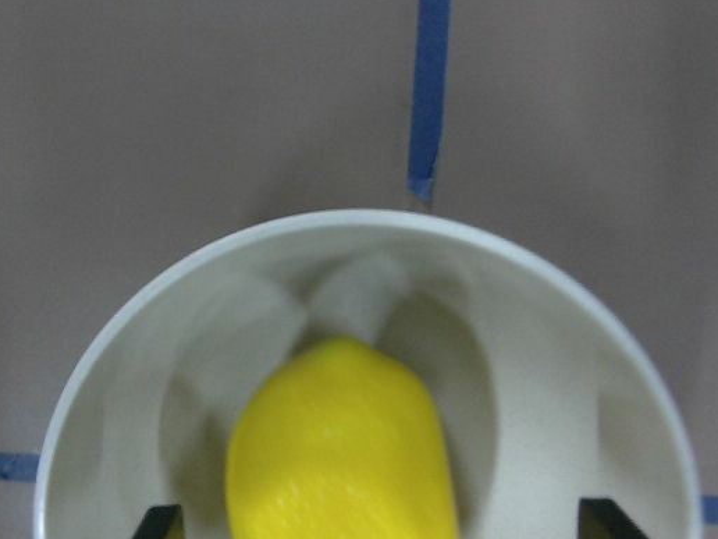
what is distance of the surface at (4, 77) to the camera 20.8 cm
Give the depth of the surface at (535, 439) relative to the camera. 21.1 cm
Find the distance between the surface at (390, 227) and the camera. 14.3 cm
Give me the depth of the surface at (156, 465). 18.3 cm
Camera distance of the surface at (600, 42)? 20.5 cm
Estimate how far from the lens the surface at (167, 198) is. 21.0 cm
What distance is the surface at (121, 293) from the camera at? 21.3 cm
Estimate the true distance between the surface at (390, 227) and the surface at (167, 198). 9.8 cm
